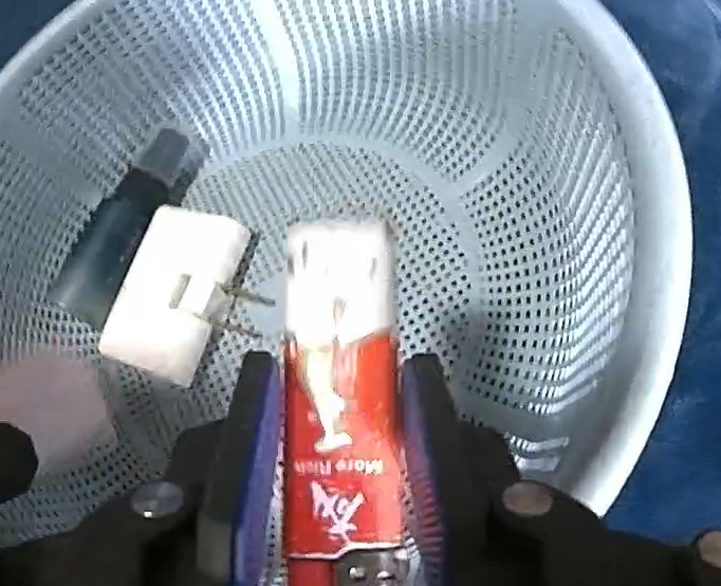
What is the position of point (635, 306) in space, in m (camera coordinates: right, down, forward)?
(0.060, 0.004, 0.132)

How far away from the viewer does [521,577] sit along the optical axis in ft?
0.24

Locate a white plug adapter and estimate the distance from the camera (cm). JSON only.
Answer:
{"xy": [176, 293], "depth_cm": 23.5}

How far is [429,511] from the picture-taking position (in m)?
0.09

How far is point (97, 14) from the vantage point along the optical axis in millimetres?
231

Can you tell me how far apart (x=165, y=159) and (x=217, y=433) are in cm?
19.3

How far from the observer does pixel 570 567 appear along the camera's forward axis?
68mm

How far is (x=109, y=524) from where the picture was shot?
75 millimetres

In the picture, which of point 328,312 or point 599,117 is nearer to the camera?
point 328,312

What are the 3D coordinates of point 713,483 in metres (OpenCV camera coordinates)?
(0.107, 0.060, 0.171)

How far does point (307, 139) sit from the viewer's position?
0.27 m

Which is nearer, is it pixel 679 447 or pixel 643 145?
pixel 643 145

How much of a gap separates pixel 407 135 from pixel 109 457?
165 millimetres

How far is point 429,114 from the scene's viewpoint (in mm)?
243

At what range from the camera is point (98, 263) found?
246 mm

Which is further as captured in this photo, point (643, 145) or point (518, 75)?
point (518, 75)

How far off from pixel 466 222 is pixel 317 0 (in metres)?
0.10

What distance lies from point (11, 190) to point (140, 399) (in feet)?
0.34

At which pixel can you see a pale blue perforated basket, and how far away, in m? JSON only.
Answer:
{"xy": [605, 98], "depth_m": 0.156}

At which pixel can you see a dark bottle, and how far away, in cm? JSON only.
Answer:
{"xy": [122, 224], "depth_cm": 25.1}
